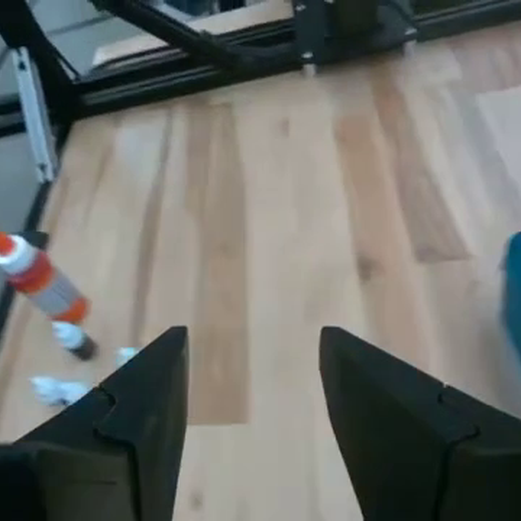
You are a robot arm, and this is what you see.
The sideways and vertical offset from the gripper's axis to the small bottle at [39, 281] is 14.5 cm to the left and 8.8 cm down.
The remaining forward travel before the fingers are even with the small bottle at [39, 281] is 24.6 cm.
